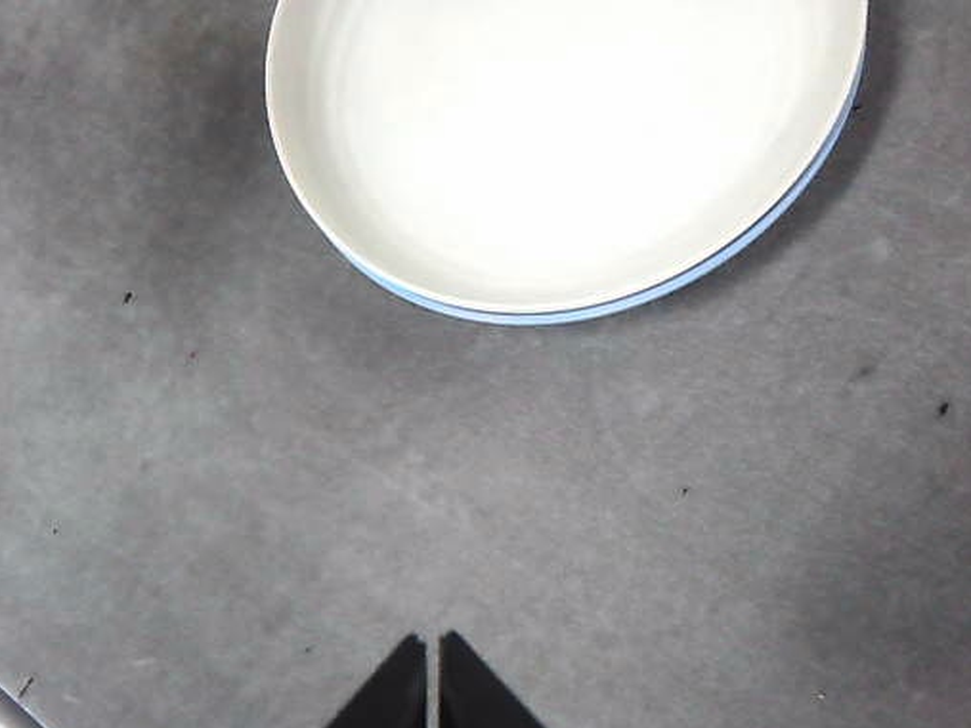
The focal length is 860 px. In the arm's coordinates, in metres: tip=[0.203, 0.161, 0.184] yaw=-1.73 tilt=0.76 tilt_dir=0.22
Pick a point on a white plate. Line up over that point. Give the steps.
White plate: pixel (517, 161)
Where the gripper would land: (597, 707)
Error right in the image ≈ -0.016 m
Error up in the image ≈ 0.190 m
Image right, in the arm's axes = (cos(yaw), sin(yaw)) = (cos(-1.73), sin(-1.73)) = (-0.159, -0.987)
Image up, in the arm's axes = (-sin(yaw), cos(yaw)) = (0.987, -0.159)
Move = error right × image right + error up × image up = -0.016 × (-0.159, -0.987) + 0.190 × (0.987, -0.159) = (0.190, -0.014) m
New position = tip + move = (0.203, 0.161) + (0.190, -0.014) = (0.393, 0.147) m
Distance to move = √(0.190² + (-0.014)²) = 0.191 m
Lined up to begin with (within 0.02 m)? 0.191 ≥ 0.02, so no
